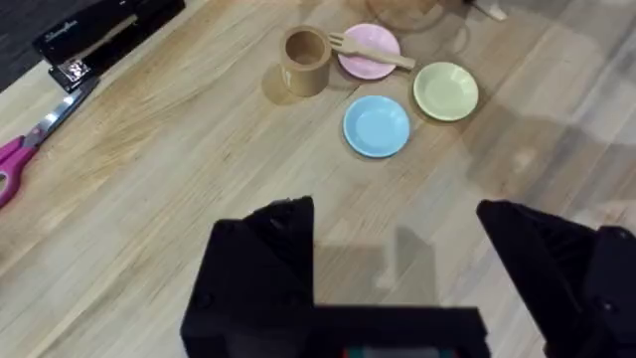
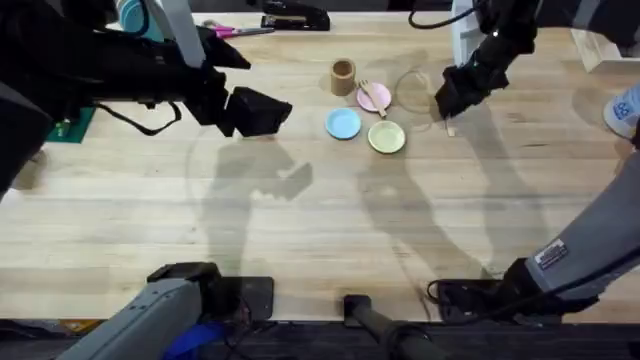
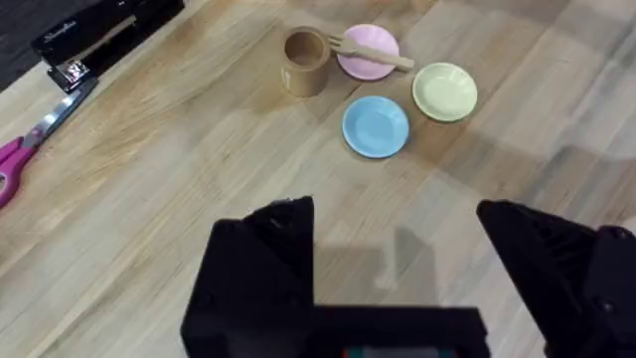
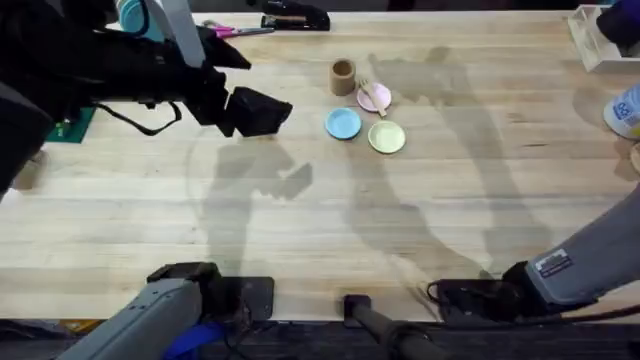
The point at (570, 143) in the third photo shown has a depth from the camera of 0.443m.
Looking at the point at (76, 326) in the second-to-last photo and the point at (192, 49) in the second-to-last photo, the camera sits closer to the point at (76, 326) in the second-to-last photo.
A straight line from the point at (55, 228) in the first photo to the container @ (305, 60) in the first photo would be 0.338m long.
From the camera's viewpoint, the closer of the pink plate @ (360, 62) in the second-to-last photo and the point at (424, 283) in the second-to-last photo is the point at (424, 283) in the second-to-last photo.
